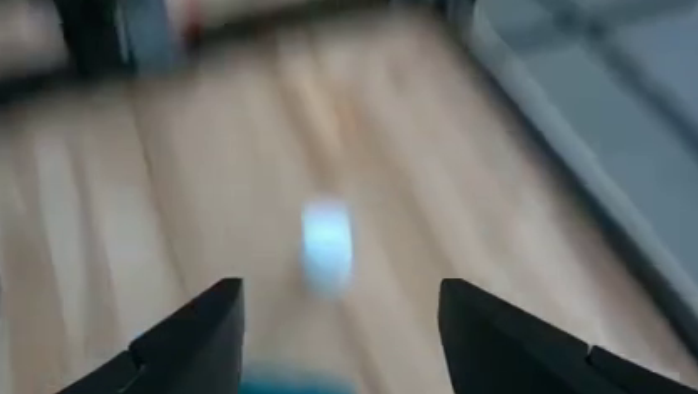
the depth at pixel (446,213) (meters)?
It's 0.500 meters away.
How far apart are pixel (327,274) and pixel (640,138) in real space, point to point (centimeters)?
That's roughly 165.7 centimeters.
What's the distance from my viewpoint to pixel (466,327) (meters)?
Estimated at 0.096 meters.
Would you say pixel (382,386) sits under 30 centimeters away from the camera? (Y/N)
N
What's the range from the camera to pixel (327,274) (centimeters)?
About 41.4 centimeters.
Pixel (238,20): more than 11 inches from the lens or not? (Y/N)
Y
